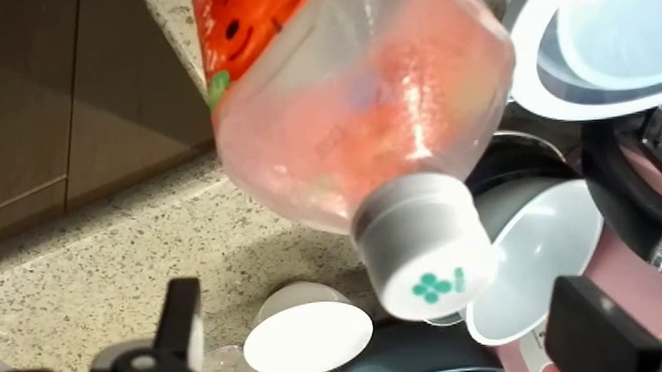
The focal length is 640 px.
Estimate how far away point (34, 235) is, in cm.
57.9
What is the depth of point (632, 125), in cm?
47.0
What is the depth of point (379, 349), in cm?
66.1
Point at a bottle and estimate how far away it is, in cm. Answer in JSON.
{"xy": [366, 91], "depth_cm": 16.7}
